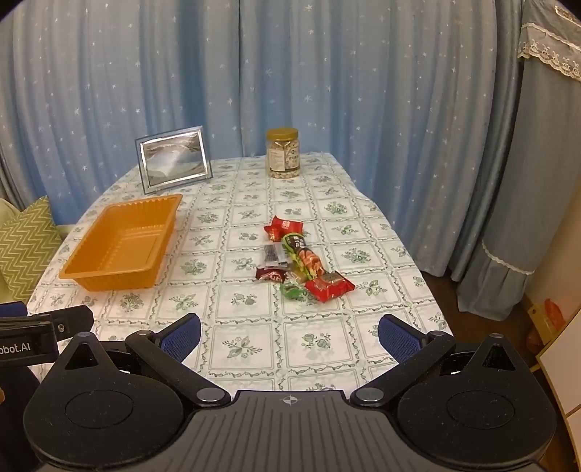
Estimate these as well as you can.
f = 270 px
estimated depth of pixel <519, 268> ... 38.5 inches
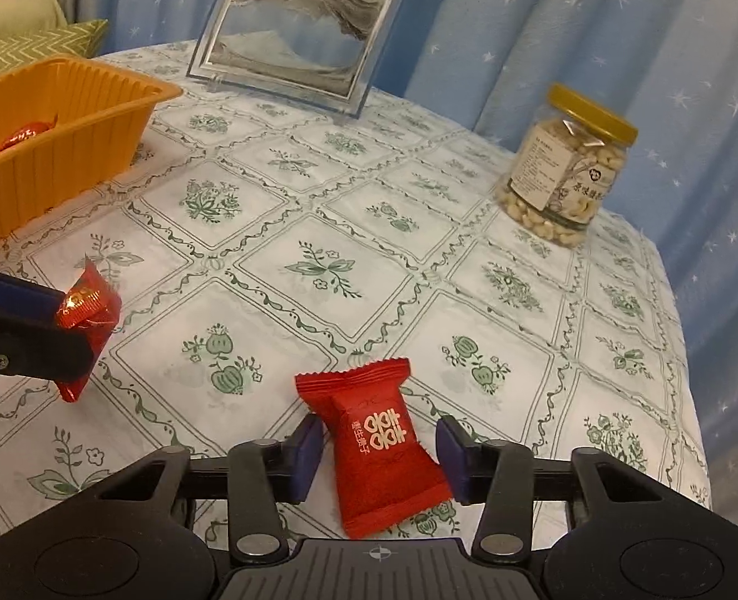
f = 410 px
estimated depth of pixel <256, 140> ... 13.3 inches
